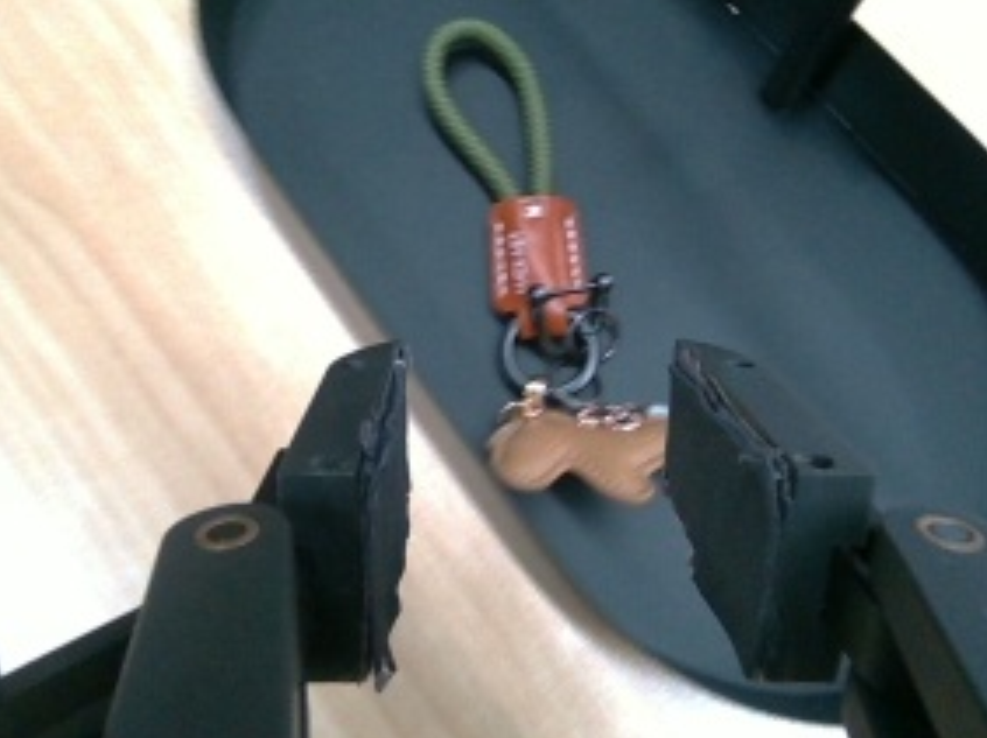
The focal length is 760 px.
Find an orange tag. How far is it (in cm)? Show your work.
Position in the image: (533, 222)
Edge pixels: (491, 267), (582, 267)
Size in pixels = 582 - 491 = 91 px
Actual size ≈ 2.6 cm
Distance = focal length × actual size / size in pixels = 760 × 2.6 / 91 = 21.7 cm
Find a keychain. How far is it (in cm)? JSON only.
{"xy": [565, 435], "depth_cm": 19.1}
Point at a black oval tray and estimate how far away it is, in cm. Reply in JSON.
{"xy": [824, 239], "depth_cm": 22.1}
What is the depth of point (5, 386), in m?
0.215
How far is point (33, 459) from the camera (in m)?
0.210
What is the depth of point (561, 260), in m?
0.215
